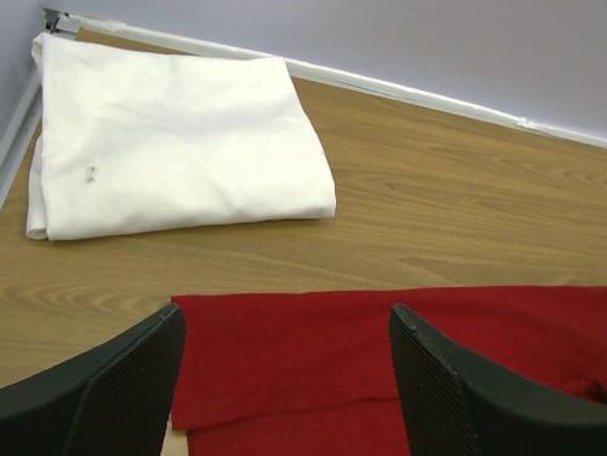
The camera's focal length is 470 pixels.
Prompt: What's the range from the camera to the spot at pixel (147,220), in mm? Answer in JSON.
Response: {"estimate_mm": 396}

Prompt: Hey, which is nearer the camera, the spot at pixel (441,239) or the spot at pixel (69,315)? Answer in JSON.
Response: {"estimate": "spot at pixel (69,315)"}

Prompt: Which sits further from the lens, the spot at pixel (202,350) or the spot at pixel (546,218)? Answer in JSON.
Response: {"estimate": "spot at pixel (546,218)"}

